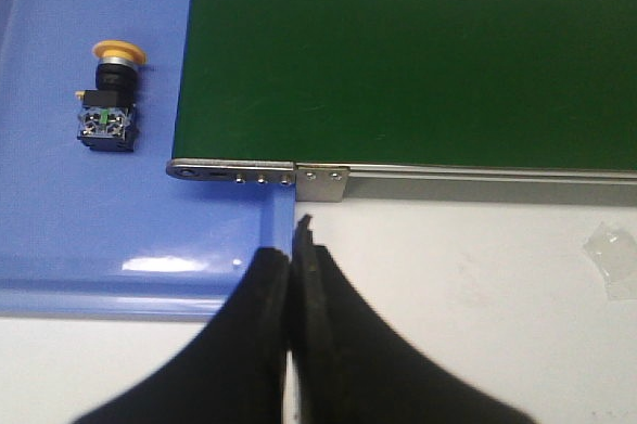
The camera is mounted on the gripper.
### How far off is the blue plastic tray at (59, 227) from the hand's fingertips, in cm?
30.7

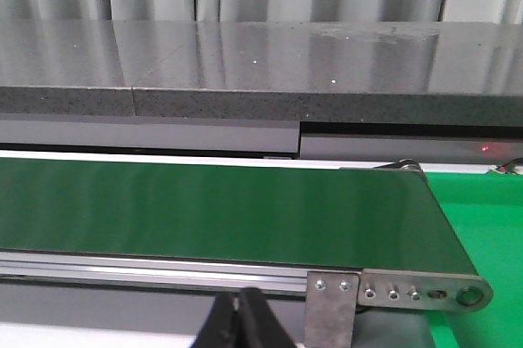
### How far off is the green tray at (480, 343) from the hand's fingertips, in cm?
26.9

